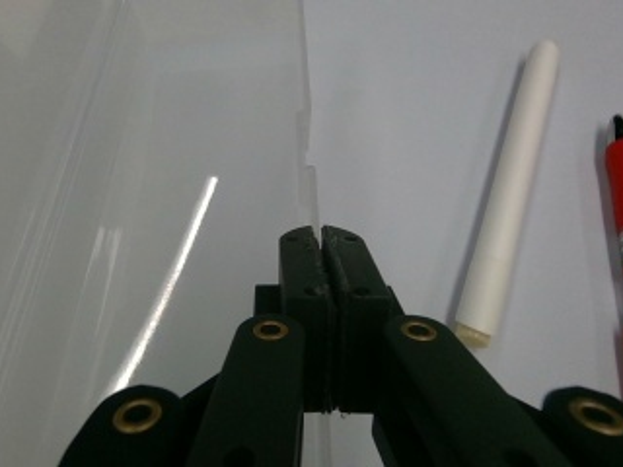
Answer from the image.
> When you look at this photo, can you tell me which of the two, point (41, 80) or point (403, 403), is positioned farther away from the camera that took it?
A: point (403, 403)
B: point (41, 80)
B
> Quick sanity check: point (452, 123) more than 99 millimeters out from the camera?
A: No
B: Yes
B
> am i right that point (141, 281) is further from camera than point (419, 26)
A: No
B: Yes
A
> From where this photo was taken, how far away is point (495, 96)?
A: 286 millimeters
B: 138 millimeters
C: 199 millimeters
C
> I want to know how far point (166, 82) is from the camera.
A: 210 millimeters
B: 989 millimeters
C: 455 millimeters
A
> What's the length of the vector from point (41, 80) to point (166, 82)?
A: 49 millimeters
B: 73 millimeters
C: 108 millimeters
B
